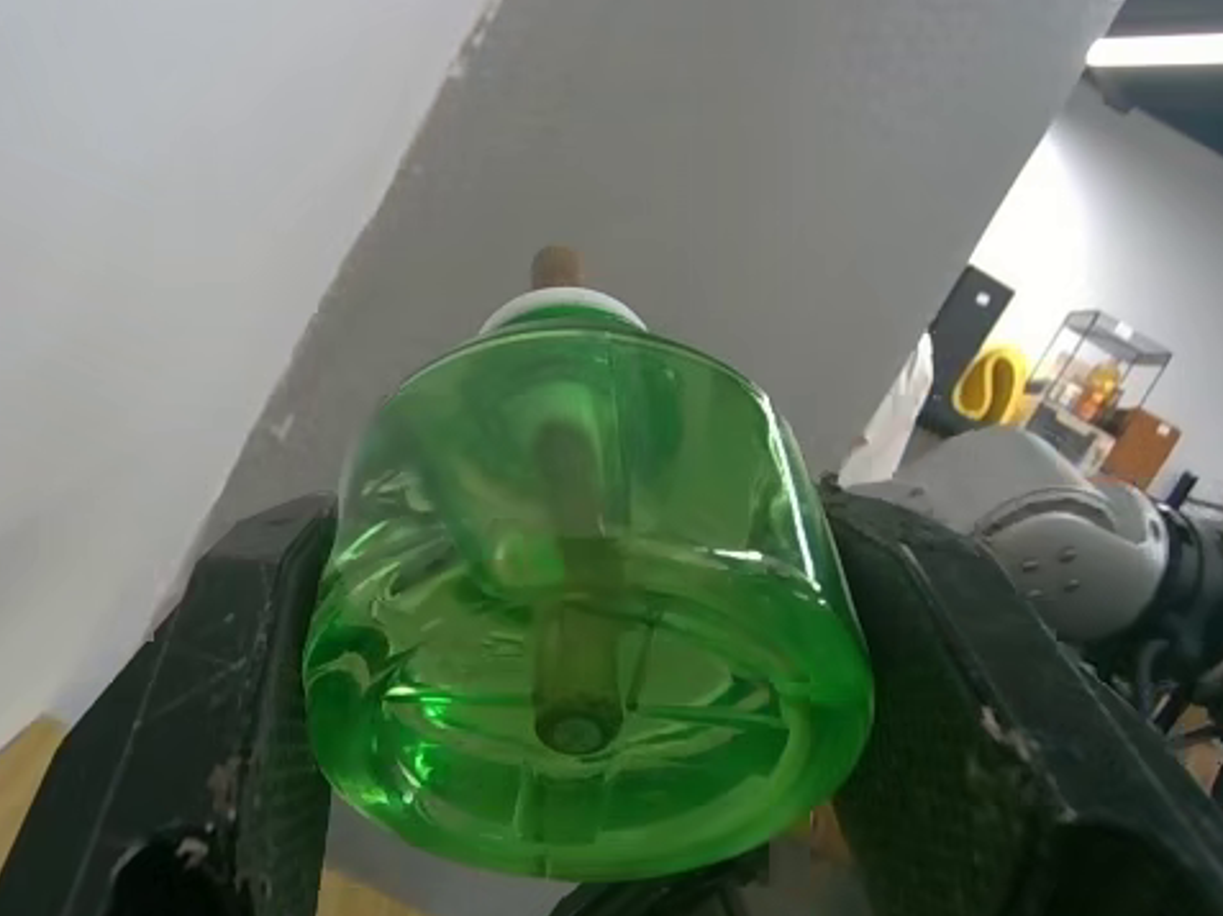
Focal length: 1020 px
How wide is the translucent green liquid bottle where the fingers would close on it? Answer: About 1.6 inches.
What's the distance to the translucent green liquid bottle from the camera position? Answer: Depth: 3.0 inches.
